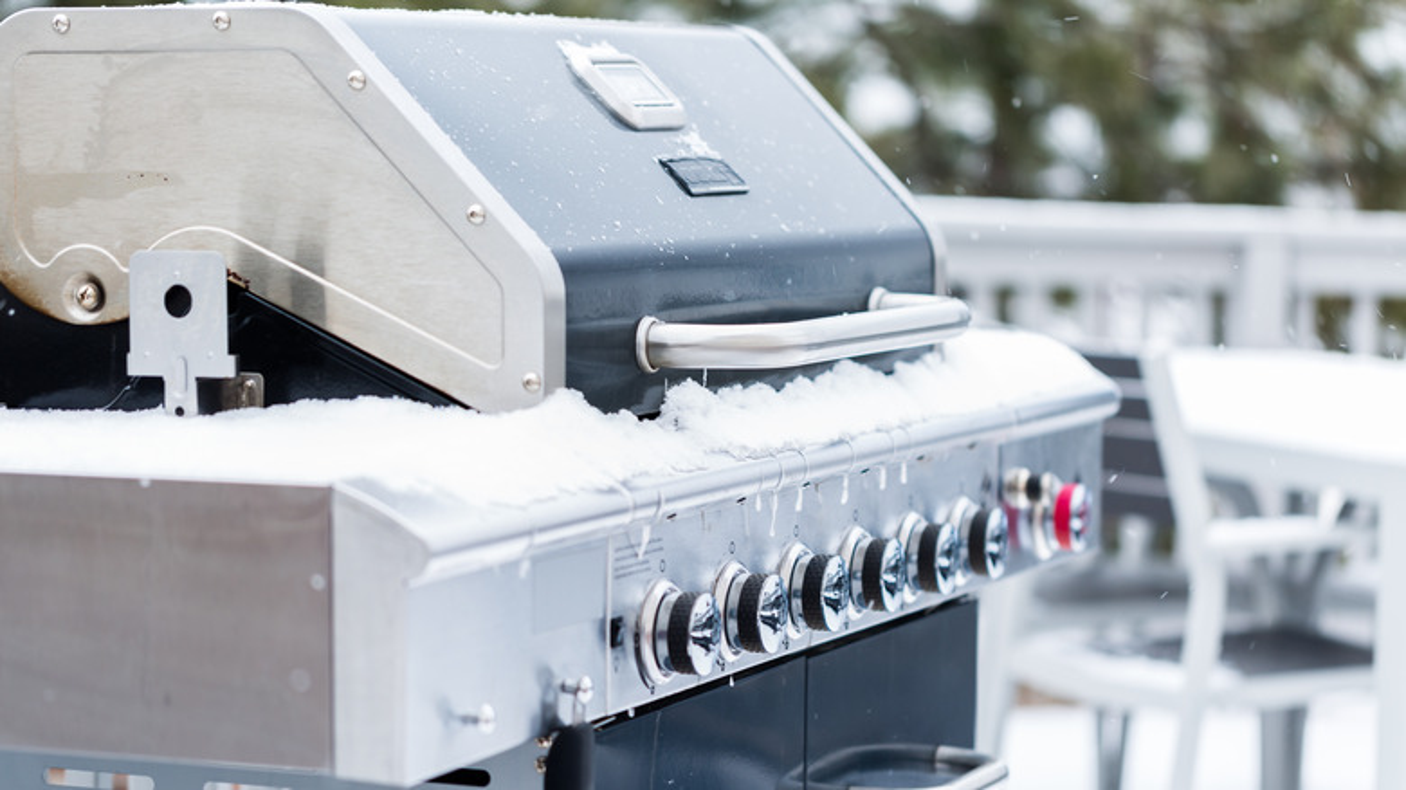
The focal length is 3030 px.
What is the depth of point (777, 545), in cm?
217.5
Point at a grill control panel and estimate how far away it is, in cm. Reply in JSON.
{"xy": [837, 556], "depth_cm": 220.7}
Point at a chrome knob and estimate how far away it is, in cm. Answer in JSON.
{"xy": [676, 633], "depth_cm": 202.6}
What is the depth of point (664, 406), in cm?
215.7
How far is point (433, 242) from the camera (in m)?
2.021
